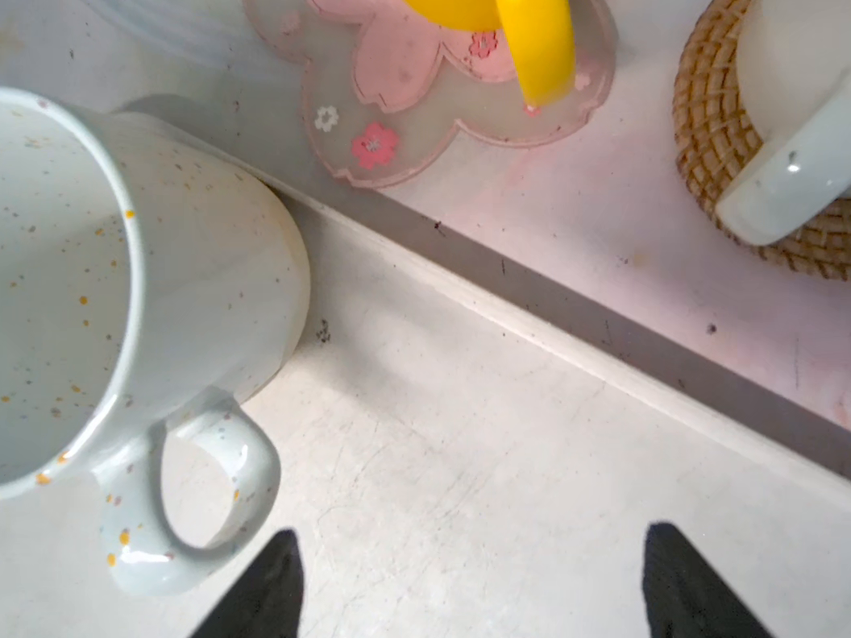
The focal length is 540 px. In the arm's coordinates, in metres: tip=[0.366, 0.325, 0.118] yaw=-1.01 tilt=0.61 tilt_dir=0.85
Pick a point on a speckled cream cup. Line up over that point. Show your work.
Speckled cream cup: at (134, 260)
Spot straight below the gripper: (518, 429)
Offset right in the image ≈ -0.073 m
Offset up in the image ≈ 0.048 m
Image right, in the arm's axes = (cos(yaw), sin(yaw)) = (cos(-1.01), sin(-1.01)) = (0.532, -0.847)
Image up, in the arm's axes = (-sin(yaw), cos(yaw)) = (0.847, 0.532)
Move = offset right · image right + offset up · image up = -0.073 · (0.532, -0.847) + 0.048 · (0.847, 0.532) = (0.002, 0.087) m
New position = tip + move = (0.366, 0.325) + (0.002, 0.087) = (0.368, 0.412) m
Distance to move = √(0.002² + 0.087²) = 0.087 m
Already lined up (within 0.02 m)? 0.087 ≥ 0.02, so no
